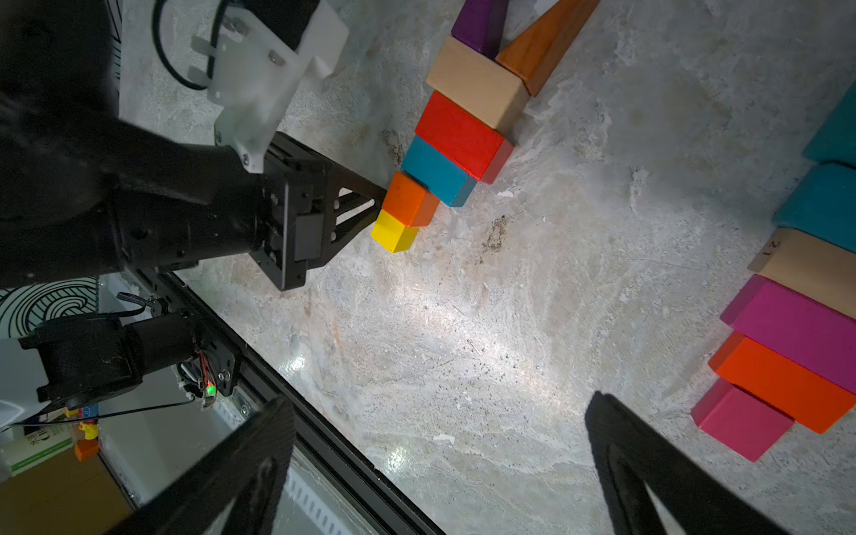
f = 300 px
Report the horizontal and vertical correction that brings the gripper in line with the brown-orange block at pixel (408, 203). 0.8 in to the left and 1.1 in up
How much should the hand move in the plane normal to the approach direction to point right at the beige block at pixel (474, 80)? 0.9 in to the right and 3.9 in up
What is the projected distance from the fingertips to the brown-orange block at pixel (408, 203) along the approach direction? about 6.0 in
